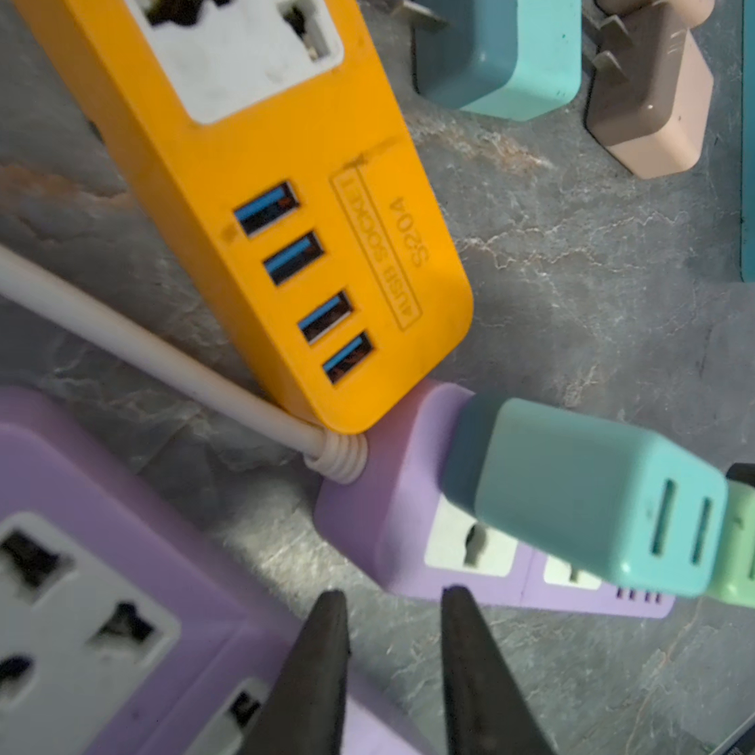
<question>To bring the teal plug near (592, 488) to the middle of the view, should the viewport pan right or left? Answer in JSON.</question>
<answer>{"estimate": "right"}</answer>
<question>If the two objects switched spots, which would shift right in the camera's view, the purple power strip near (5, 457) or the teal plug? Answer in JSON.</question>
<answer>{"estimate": "the purple power strip"}</answer>
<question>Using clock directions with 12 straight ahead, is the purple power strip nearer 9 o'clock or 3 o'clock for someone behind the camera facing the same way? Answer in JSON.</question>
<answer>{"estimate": "9 o'clock"}</answer>
